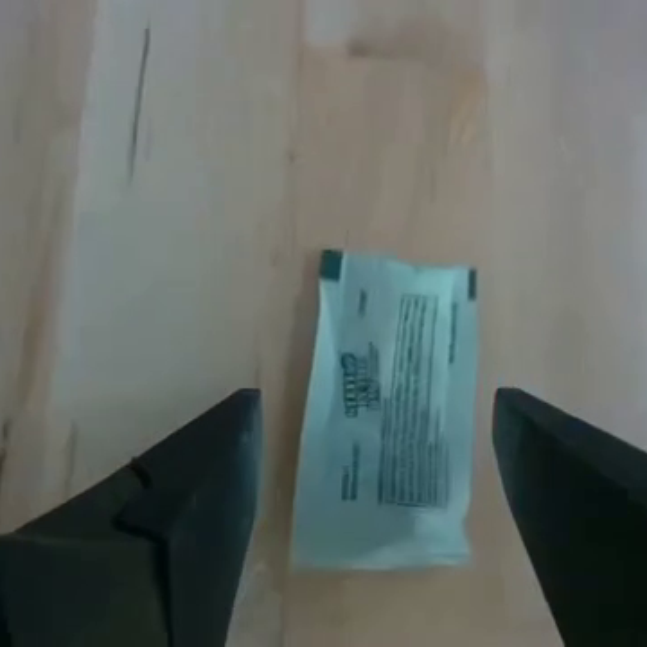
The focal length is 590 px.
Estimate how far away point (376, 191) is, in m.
0.128
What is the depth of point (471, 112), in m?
0.135
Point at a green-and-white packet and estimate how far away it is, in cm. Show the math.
Location: (389, 416)
Opposite edges: (380, 568), (392, 261)
Size in the image = √((392 − 380)² + (568 − 261)²) = 307 px
True size ≈ 6.1 cm
Distance from the camera = focal length × true size ÷ size in the image = 590 × 6.1 ÷ 307 = 11.7 cm
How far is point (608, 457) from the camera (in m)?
0.076
